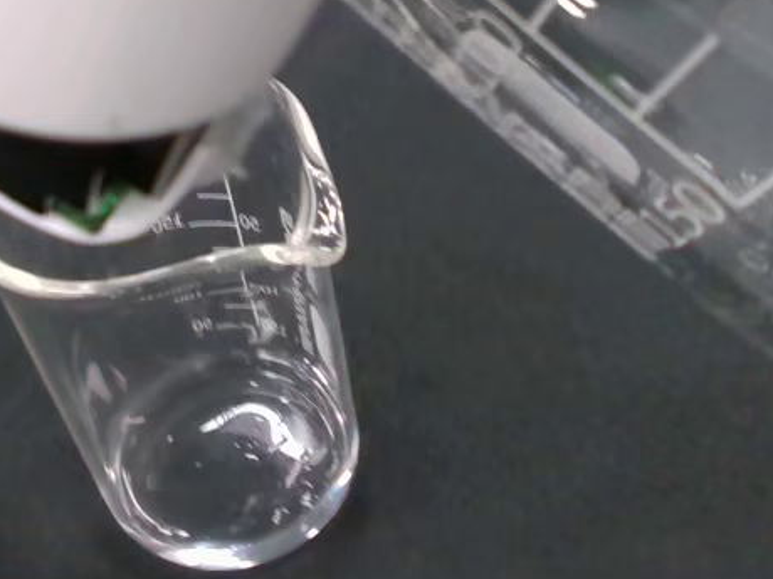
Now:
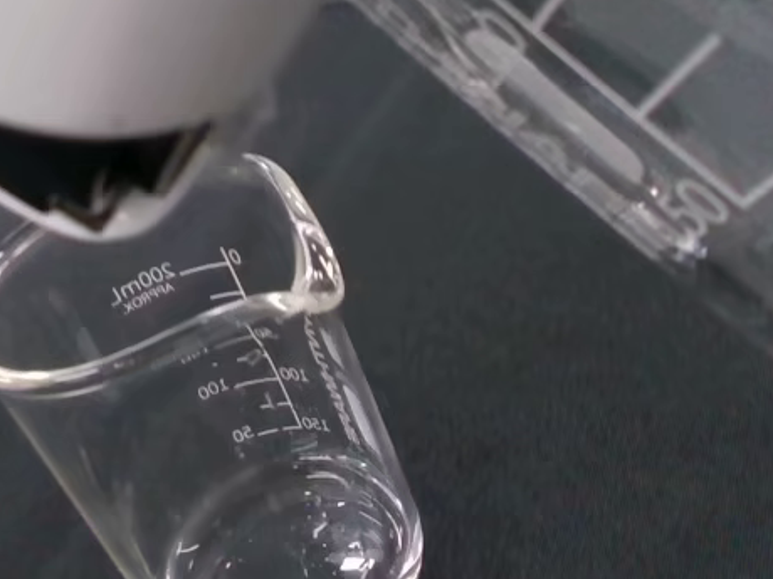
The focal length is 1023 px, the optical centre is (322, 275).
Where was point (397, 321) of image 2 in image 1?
[362, 228]
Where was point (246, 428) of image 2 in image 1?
[206, 320]
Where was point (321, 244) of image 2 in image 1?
[329, 193]
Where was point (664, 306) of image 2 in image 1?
[617, 264]
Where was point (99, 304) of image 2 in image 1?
hidden
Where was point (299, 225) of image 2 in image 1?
[311, 172]
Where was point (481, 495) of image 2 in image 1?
[417, 420]
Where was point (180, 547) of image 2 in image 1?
[127, 420]
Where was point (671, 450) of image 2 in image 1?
[597, 408]
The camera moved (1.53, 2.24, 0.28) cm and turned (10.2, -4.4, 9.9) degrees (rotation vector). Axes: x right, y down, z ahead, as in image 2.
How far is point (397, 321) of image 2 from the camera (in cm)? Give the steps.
Match in image 1: (362, 228)
Lens distortion: small
Without the rotation = (362, 228) rotated by (-10.2, 4.4, -9.9) degrees = (449, 397)
Parallax in y = 397 - 321 = 76 px
Pixels from centre = 397 - 275 = 122 px
Depth = (focal length · move down - pixels from centre · move ahead) / parallax = (1023 · 2.24 - 122 · 0.28) / 76 = (2291.52 - 34.16) / 76 = 2257.36 / 76 = 29.7 cm
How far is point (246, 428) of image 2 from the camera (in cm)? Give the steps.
Match in image 1: (206, 320)
Lens distortion: small
Without the rotation = (206, 320) rotated by (-10.2, 4.4, -9.9) degrees = (309, 517)
Parallax in y = 517 - 428 = 89 px
Pixels from centre = 517 - 275 = 242 px
Depth = (focal length · move down - pixels from centre · move ahead) / parallax = (1023 · 2.24 - 242 · 0.28) / 89 = (2291.52 - 67.76) / 89 = 2223.76 / 89 = 25.0 cm
